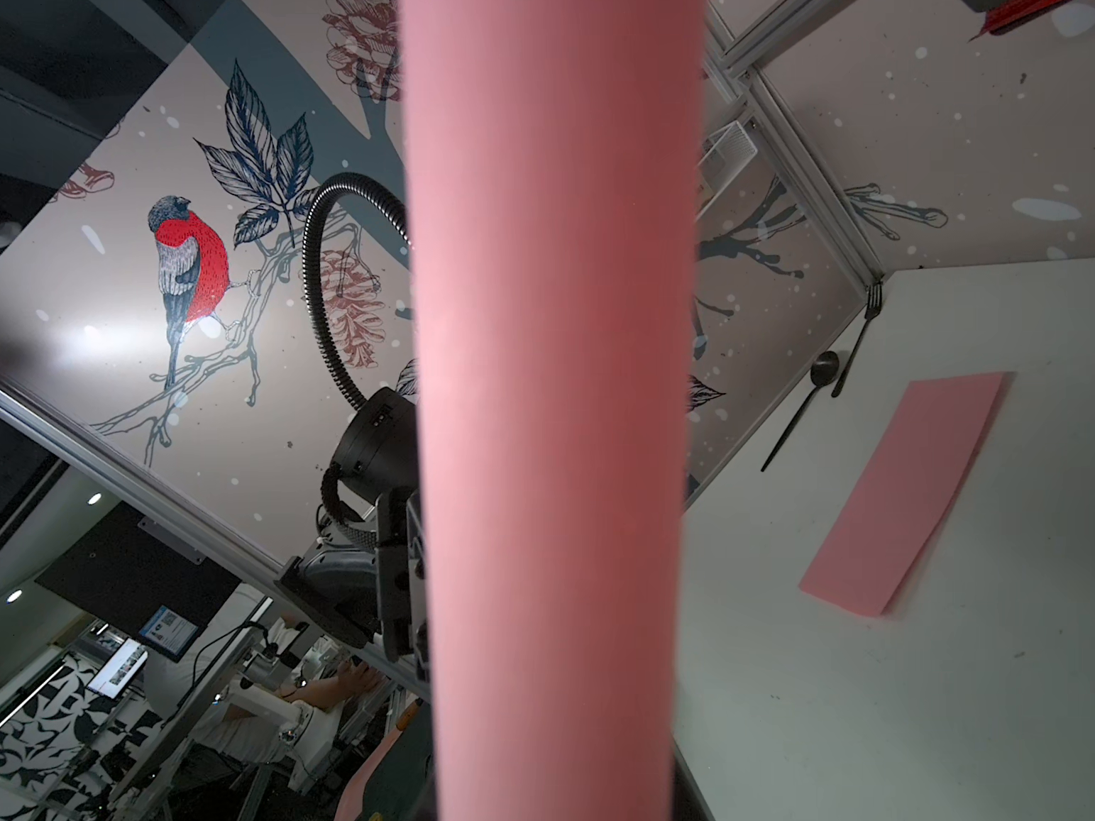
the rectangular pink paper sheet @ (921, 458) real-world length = 11.8 in.
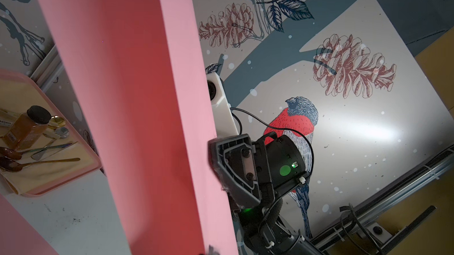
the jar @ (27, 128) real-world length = 4.6 in.
